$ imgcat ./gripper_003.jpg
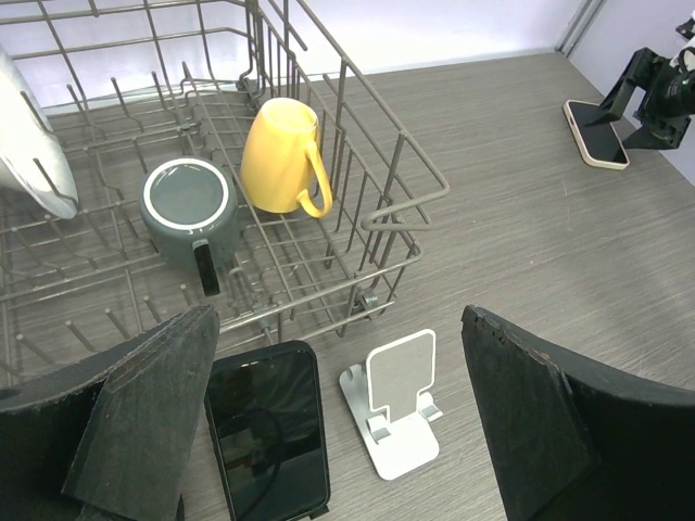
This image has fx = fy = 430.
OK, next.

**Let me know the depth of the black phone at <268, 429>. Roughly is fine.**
Approx. 0.28 m.

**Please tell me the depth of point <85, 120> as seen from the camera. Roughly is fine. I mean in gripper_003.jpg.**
Approx. 0.56 m.

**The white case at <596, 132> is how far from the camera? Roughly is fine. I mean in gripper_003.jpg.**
Approx. 0.71 m.

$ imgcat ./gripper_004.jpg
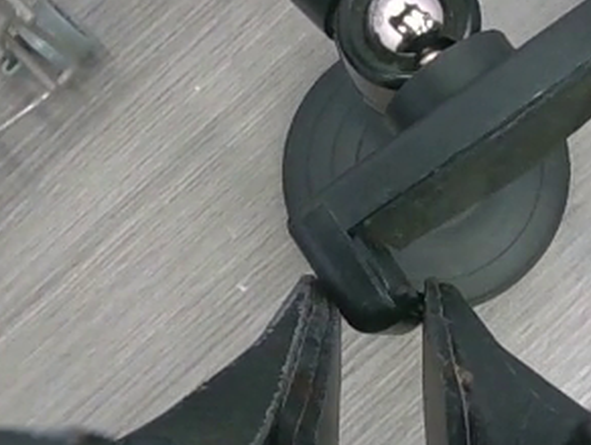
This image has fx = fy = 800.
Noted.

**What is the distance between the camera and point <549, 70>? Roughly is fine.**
Approx. 0.12 m.

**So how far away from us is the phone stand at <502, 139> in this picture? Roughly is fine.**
Approx. 0.13 m.

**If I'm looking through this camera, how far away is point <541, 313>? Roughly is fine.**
Approx. 0.30 m.

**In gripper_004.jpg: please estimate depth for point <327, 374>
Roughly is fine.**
Approx. 0.10 m.

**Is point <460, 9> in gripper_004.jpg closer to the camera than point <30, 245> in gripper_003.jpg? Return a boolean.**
True

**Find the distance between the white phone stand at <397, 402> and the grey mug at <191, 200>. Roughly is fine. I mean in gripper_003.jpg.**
Approx. 0.25 m.

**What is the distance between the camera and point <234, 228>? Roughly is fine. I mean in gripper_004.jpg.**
Approx. 0.33 m.

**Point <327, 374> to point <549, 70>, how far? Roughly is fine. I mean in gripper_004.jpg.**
Approx. 0.06 m.

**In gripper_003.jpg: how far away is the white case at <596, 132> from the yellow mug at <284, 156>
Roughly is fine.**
Approx. 0.57 m.

